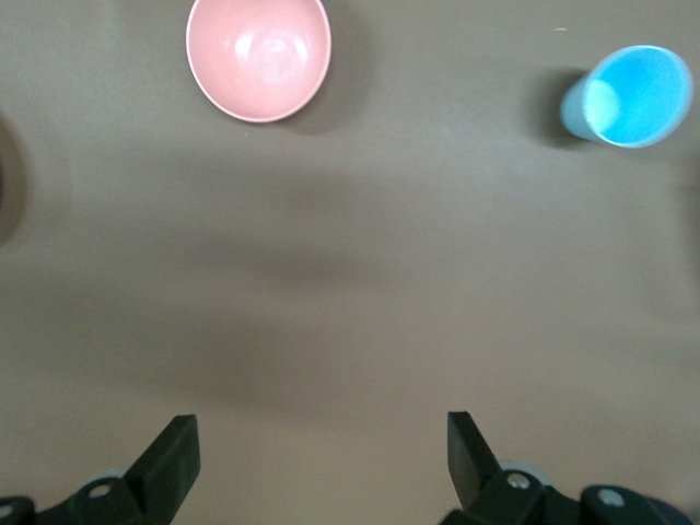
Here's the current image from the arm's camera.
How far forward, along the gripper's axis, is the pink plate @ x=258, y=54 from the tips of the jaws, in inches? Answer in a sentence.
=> The pink plate @ x=258, y=54 is 11.4 in ahead.
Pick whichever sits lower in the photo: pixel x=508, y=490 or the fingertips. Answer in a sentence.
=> Pixel x=508, y=490 is lower in the photo.
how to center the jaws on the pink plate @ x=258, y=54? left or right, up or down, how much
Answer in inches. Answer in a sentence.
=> Translate 3.2 in to the left and 9.4 in up.
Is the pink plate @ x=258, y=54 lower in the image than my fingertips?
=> No.
